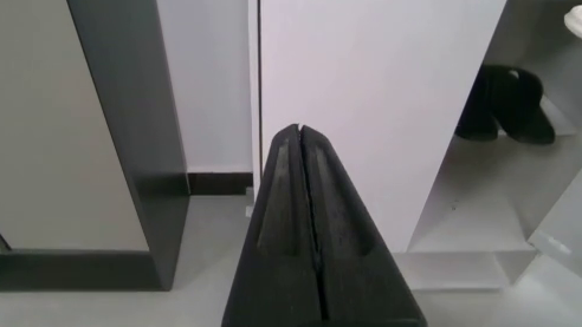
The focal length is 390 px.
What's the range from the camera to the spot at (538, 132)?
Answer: About 56.9 centimetres.
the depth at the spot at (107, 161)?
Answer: Maybe 50.4 centimetres.
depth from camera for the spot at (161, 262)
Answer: I'd say 68.0 centimetres.
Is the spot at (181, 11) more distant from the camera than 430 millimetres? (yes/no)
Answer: yes
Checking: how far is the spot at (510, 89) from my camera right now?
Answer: Its depth is about 62.8 centimetres.
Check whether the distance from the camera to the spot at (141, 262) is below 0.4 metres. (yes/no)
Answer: no
